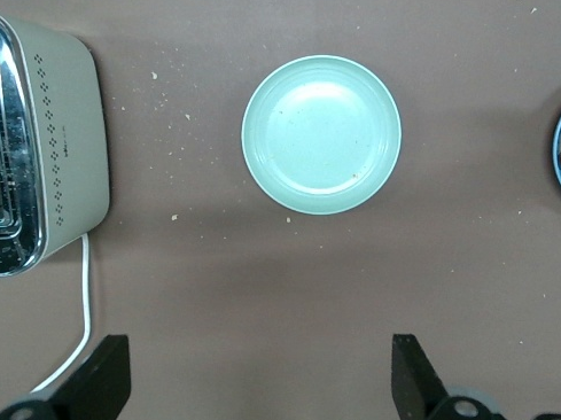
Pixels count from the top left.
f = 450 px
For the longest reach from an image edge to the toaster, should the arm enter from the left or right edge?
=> right
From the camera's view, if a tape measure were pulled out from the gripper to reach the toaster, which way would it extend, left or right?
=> left
